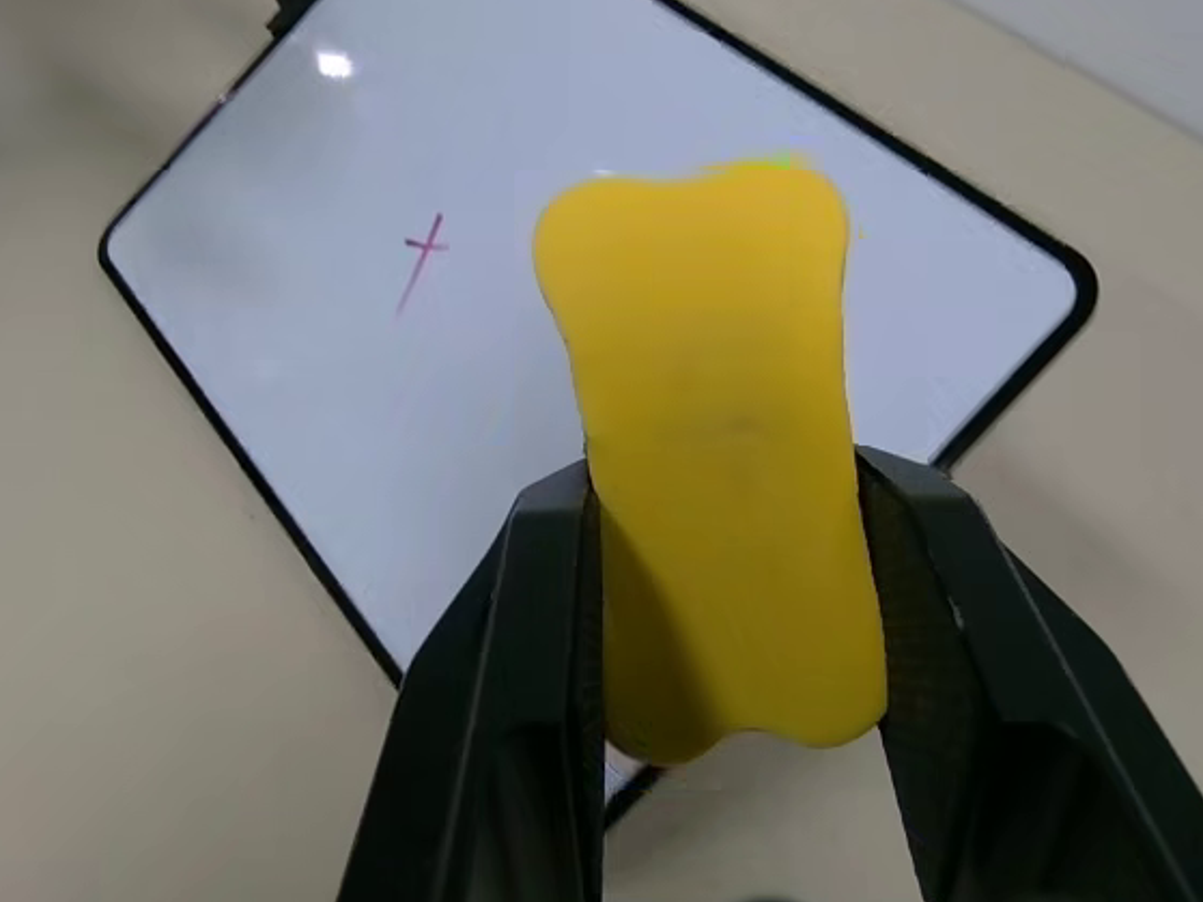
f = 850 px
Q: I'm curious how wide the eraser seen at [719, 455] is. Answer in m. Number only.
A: 0.027
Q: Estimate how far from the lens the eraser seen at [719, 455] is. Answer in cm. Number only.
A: 8.7
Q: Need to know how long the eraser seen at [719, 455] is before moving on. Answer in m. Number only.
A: 0.059
